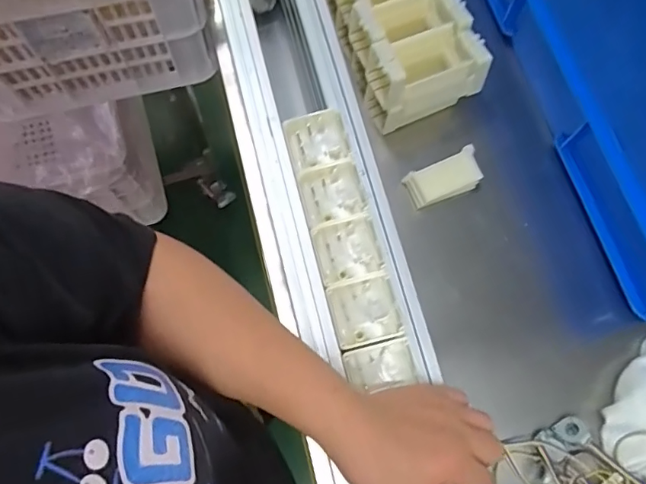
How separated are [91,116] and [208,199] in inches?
17.25

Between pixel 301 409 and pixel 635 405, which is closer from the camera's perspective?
pixel 301 409

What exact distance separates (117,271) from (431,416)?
8.66 inches

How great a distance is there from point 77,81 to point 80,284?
60.7 centimetres

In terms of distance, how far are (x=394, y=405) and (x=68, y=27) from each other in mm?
616

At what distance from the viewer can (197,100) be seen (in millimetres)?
1549

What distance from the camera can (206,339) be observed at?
329mm

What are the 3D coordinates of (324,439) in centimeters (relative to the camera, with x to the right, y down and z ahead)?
(0.1, 12.9, 32.6)

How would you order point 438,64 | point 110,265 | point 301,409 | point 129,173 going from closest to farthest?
point 110,265 < point 301,409 < point 438,64 < point 129,173

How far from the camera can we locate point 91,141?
970mm

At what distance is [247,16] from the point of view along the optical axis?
496mm

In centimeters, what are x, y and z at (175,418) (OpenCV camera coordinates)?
(-7.5, 9.0, 25.4)

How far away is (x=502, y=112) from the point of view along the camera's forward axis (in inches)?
25.52

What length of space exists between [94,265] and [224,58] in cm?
58.2

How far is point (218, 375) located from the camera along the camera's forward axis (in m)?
0.33

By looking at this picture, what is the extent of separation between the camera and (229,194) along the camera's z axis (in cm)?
136.0

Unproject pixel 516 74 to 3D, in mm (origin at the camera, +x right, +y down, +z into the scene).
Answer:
(234, -203, 606)

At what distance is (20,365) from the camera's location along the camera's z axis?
0.21m

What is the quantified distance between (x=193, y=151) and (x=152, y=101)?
19.4cm

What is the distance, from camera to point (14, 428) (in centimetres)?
18.0

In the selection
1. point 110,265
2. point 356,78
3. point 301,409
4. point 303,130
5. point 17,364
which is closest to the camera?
point 17,364

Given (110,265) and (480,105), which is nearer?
(110,265)

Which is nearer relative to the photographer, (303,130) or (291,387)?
(291,387)
